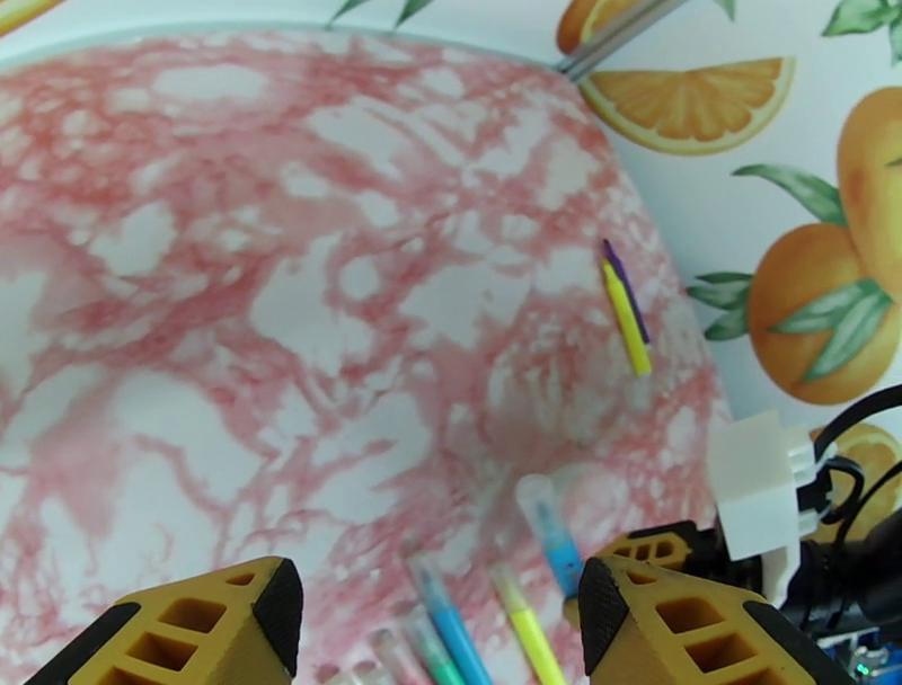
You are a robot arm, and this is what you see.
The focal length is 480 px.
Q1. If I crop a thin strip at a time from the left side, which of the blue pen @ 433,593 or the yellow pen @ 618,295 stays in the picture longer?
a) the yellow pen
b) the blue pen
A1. a

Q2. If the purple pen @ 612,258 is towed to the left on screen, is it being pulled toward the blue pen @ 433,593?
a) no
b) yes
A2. b

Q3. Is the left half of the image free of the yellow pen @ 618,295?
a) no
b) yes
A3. b

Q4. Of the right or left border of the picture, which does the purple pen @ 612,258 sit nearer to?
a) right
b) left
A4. a

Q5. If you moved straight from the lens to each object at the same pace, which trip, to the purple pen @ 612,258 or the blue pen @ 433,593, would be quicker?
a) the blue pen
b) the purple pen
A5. a

